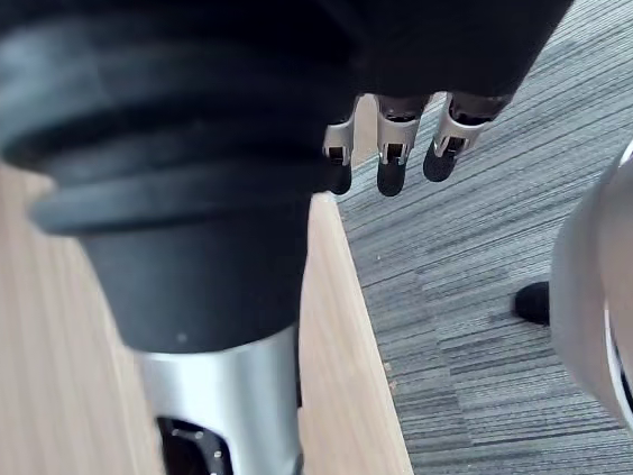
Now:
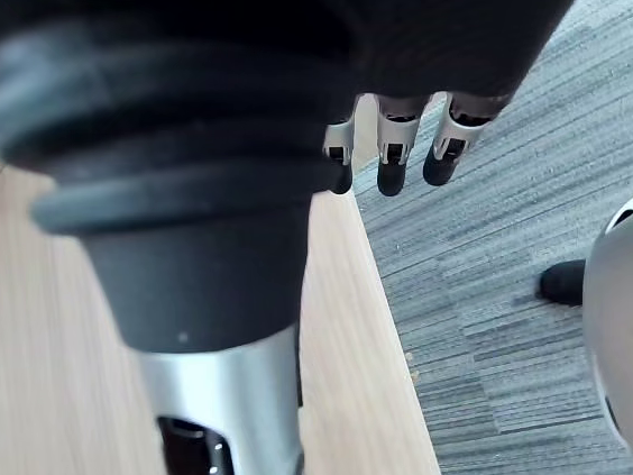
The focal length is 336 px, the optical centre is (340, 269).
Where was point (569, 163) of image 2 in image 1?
[549, 182]
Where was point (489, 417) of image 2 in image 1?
[463, 429]
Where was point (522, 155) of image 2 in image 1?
[503, 172]
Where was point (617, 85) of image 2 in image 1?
[601, 105]
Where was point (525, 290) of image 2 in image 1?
[501, 307]
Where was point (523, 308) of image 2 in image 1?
[498, 325]
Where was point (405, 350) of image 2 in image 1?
[384, 361]
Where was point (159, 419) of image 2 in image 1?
on the gripper
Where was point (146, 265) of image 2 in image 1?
on the gripper
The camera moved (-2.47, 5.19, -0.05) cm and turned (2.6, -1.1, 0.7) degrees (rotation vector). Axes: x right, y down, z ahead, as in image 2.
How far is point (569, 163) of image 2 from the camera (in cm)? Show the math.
Match in image 1: (549, 182)
Lens distortion: small
Corrected for the turn = (549, 182) rotated by (-2.6, 1.1, -0.7) degrees = (555, 195)
Shift in y = 195 − 163 = 32 px
Pixels from centre = 195 − 269 = -74 px
Depth = (focal length × move down − pixels from centre × move ahead) / shift = (336 × 5.19 − (-74) × (-0.05)) / 32 = (1743.84 − 3.7) / 32 = 1740.14 / 32 = 54.4 cm
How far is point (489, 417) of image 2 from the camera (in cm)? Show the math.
Match in image 1: (463, 429)
Lens distortion: small
Corrected for the turn = (463, 429) rotated by (-2.6, 1.1, -0.7) degrees = (475, 448)
Shift in y = 448 − 417 = 31 px
Pixels from centre = 448 − 269 = 179 px
Depth = (focal length × move down − pixels from centre × move ahead) / shift = (336 × 5.19 − 179 × (-0.05)) / 31 = (1743.84 − (-8.95)) / 31 = 1752.79 / 31 = 56.5 cm
